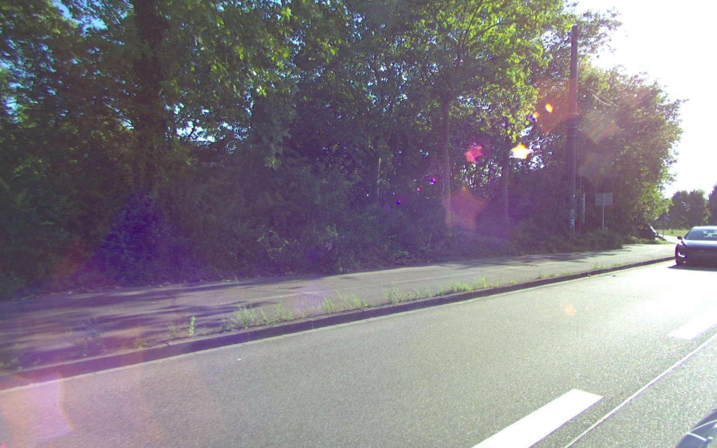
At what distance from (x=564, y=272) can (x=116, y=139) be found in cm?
1238

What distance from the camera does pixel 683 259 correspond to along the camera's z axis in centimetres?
1672

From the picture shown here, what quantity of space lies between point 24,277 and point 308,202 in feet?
19.9

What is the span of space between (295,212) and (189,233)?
9.20 feet

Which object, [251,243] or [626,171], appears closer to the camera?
[251,243]

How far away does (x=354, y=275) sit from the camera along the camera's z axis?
33.4 ft

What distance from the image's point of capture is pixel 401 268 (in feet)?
38.0

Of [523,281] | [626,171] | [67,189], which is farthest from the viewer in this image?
[626,171]

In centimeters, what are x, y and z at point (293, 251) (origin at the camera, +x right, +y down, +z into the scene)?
(-156, 64, 1036)

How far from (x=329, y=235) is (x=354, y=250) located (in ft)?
3.58

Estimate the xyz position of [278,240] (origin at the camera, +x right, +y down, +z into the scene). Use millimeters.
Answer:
(-1906, 391, 10239)

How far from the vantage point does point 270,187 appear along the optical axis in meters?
11.8

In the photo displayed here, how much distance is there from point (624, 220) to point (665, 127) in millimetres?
10163

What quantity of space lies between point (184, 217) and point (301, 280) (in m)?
2.90

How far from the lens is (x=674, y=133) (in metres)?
35.6

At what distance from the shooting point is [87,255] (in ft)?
25.9

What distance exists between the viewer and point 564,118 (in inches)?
1176

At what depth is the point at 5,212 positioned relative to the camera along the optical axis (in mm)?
7366

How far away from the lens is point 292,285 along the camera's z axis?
28.4 ft

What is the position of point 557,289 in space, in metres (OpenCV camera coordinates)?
(4.53, 1.43, 9.72)

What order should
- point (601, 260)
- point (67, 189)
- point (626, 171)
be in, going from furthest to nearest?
point (626, 171)
point (601, 260)
point (67, 189)

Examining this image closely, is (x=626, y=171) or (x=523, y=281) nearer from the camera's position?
(x=523, y=281)

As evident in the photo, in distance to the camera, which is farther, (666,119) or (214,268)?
(666,119)
